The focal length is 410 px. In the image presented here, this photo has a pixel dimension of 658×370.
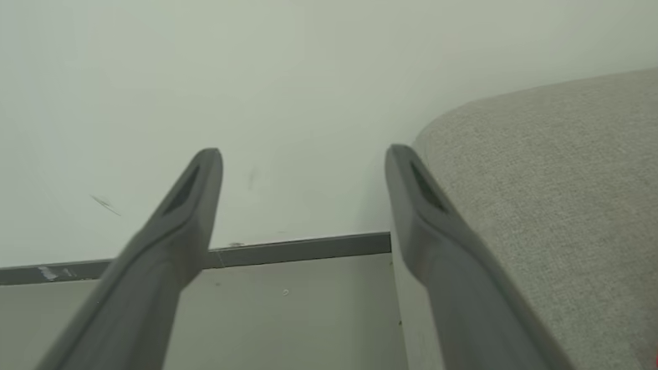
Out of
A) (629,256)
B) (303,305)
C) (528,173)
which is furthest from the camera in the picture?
(303,305)

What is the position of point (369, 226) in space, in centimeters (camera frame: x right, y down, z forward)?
(6.2, 6.3, 66.1)

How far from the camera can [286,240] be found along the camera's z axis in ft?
2.254

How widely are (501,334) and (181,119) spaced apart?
51.9 centimetres

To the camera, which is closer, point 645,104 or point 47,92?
point 645,104

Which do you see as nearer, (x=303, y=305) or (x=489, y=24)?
(x=489, y=24)

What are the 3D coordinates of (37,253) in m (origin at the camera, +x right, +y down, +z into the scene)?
(-0.539, 0.130, 0.722)

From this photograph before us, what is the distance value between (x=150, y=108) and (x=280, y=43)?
199 millimetres

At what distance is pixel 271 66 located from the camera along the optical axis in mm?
475

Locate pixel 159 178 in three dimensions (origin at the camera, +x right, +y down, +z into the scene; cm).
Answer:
(-25.1, -0.9, 59.3)

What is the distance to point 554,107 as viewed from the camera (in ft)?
1.111

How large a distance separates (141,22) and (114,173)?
25.1 centimetres

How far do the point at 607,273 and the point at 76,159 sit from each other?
62.3cm

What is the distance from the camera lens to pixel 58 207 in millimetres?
640

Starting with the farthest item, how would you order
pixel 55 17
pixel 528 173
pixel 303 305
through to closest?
pixel 303 305 > pixel 55 17 > pixel 528 173

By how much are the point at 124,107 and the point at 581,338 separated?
0.518m

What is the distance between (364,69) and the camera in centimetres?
47.9

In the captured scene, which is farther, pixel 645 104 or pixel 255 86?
pixel 255 86

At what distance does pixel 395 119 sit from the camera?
0.525 m

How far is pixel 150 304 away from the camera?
0.069 m

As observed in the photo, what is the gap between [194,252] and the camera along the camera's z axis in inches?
3.35

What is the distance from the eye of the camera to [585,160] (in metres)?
0.280

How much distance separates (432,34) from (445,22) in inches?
0.69
